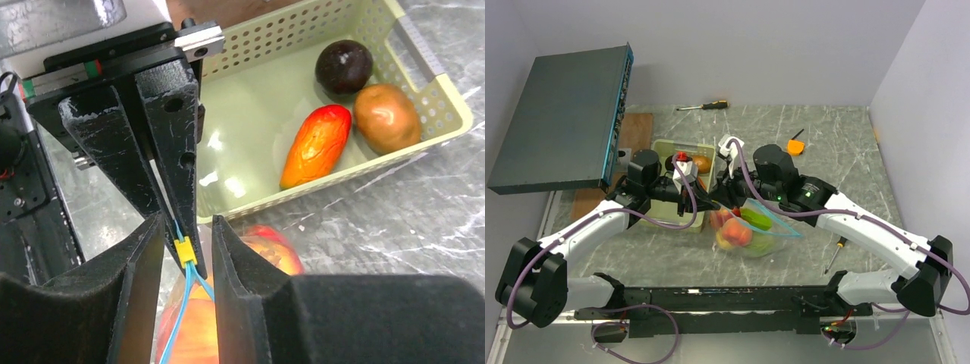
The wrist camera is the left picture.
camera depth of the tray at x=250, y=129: 431 millimeters
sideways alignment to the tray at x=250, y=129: right 72 millimeters
